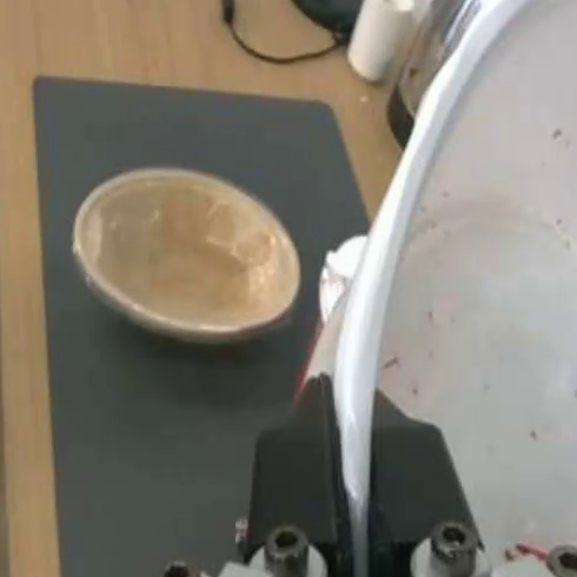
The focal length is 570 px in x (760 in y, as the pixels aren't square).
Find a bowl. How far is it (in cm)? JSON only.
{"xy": [180, 249], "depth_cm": 60.7}
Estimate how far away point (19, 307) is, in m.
0.55
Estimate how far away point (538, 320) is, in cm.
20.2
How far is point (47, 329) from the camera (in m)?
0.55
